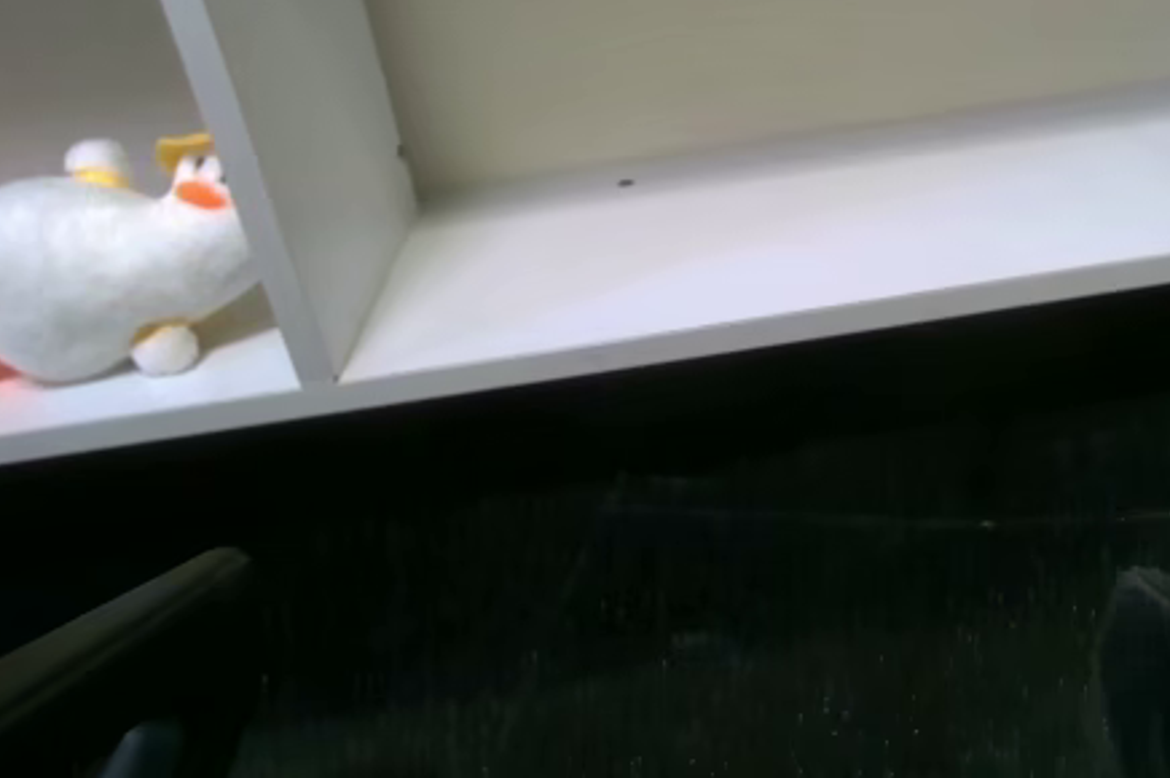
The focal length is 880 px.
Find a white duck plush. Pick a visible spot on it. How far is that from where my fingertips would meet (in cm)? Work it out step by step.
Where the fingertips would meet: pixel (685, 573), depth ≈ 9.9 cm
White duck plush: pixel (92, 266), depth ≈ 31.1 cm
Forward = object depth - fingertip depth = 31.1 - 9.9 = 21.2 cm
Right of the fingertips ≈ -21.0 cm
Down from the fingertips ≈ -4.4 cm
Total distance = √(forward² + right² + down²) = √(21.2² + (-21.0)² + (-4.4)²) = 30.2 cm
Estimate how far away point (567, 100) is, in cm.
47.2
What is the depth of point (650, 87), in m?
0.475
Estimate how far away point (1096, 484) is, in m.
0.337
